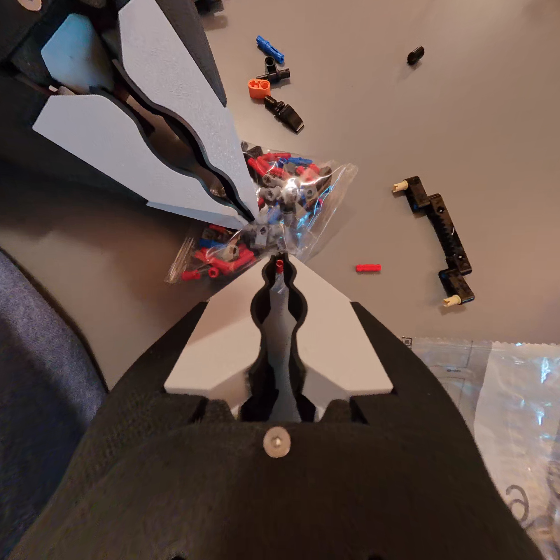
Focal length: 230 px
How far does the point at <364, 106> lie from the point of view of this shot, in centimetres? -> 16.7 centimetres, roughly.
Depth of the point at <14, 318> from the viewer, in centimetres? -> Roughly 12.9 centimetres.
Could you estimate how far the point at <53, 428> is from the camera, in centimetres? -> That's 12.2 centimetres.
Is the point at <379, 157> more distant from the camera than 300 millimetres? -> no
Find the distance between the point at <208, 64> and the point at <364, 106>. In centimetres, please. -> That's roughly 11.8 centimetres.
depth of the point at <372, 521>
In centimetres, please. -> It's about 4.0 centimetres away.
